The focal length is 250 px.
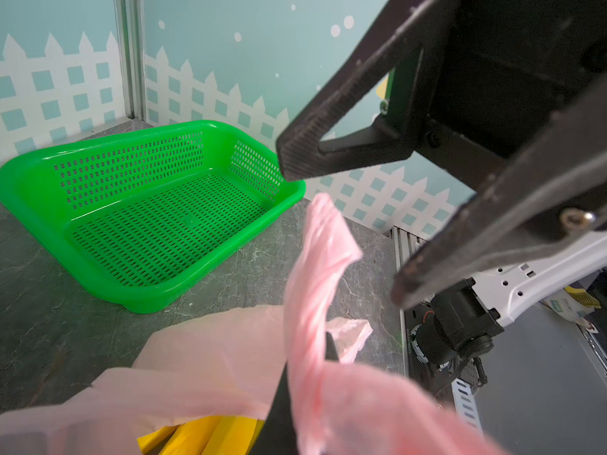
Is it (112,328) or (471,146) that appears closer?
(471,146)

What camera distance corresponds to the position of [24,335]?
290 millimetres

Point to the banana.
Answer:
(200, 433)

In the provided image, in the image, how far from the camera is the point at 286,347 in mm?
68

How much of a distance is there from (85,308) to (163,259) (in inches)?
4.04

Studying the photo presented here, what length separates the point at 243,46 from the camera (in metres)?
0.53

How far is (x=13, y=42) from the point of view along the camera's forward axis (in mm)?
405

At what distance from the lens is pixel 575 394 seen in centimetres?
49.4

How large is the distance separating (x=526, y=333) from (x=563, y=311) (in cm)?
18.3

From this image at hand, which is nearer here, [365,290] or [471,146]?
[471,146]

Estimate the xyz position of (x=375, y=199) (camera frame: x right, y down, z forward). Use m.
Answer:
(0.188, -0.069, 0.655)

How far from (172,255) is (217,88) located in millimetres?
396

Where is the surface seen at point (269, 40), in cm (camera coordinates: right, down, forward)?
(-6.9, -36.0, 51.5)

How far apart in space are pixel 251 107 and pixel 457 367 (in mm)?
643

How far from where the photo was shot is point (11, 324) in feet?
0.96

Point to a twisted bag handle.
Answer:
[318,268]

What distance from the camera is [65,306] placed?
320mm

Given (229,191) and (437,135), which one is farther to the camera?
(229,191)

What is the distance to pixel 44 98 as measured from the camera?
474mm
